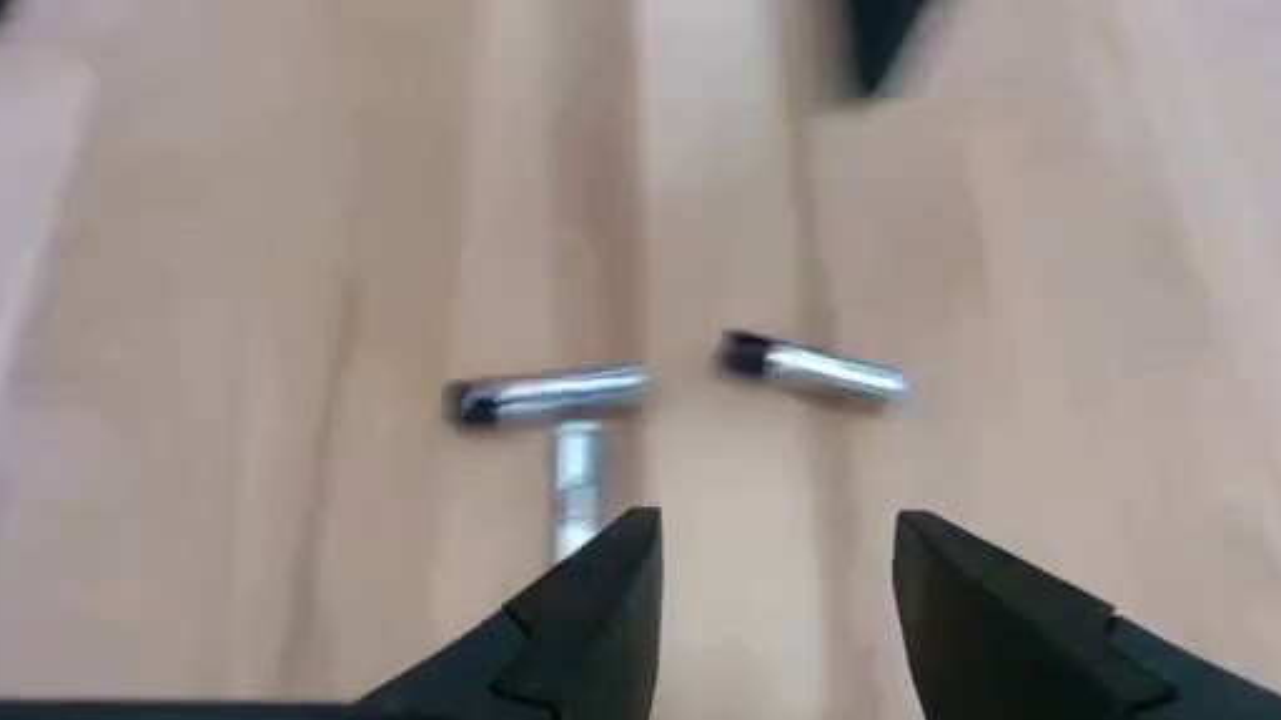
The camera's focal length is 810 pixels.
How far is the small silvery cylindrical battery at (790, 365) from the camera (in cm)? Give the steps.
True size ≈ 4.6 cm
Edge pixels: (720, 348), (905, 393)
Apparent size = √((905 − 720)² + (393 − 348)²) = 190 px
Distance from the camera = focal length × true size / apparent size = 810 × 4.6 / 190 = 19.6 cm
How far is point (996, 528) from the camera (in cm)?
19.1
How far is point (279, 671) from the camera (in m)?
0.159
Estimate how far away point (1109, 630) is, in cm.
7.0
